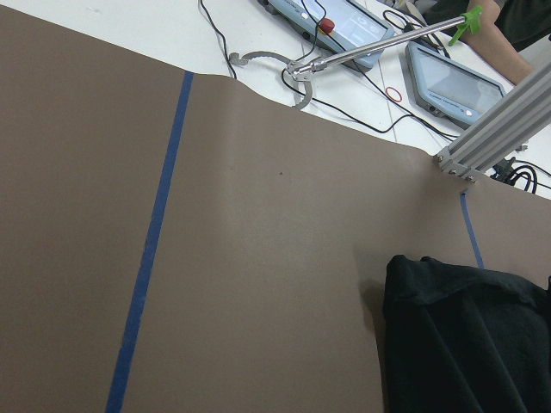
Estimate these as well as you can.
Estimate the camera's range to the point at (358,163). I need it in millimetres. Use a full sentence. The range from the camera to the point at (358,163) is 513 millimetres.
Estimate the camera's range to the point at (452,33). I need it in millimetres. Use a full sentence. The range from the camera to the point at (452,33) is 1159 millimetres.
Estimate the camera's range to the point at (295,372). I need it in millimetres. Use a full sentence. The range from the camera to the point at (295,372) is 333 millimetres.
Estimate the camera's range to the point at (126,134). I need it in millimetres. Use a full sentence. The range from the camera to the point at (126,134) is 390 millimetres.
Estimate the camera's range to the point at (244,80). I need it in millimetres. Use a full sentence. The range from the camera to the point at (244,80) is 683 millimetres.
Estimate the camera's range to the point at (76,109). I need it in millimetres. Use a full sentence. The range from the camera to the point at (76,109) is 381 millimetres.
